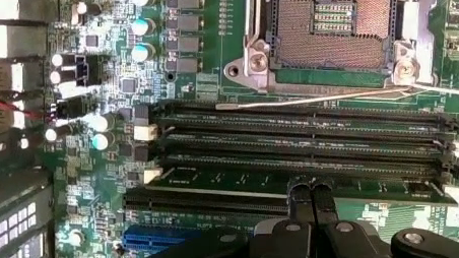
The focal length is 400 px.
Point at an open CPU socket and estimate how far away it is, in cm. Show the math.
Pixel: (328, 24)
Edge pixels: (268, 15), (396, 18)
Span in pixels = √((396 − 268)² + (18 − 15)²) = 128 px
Actual span ≈ 6.0 cm
Distance = focal length × actual span ÷ span in pixels = 400 × 6.0 ÷ 128 = 18.8 cm
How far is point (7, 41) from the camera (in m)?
0.174
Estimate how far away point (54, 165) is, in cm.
20.9
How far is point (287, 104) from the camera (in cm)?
19.4
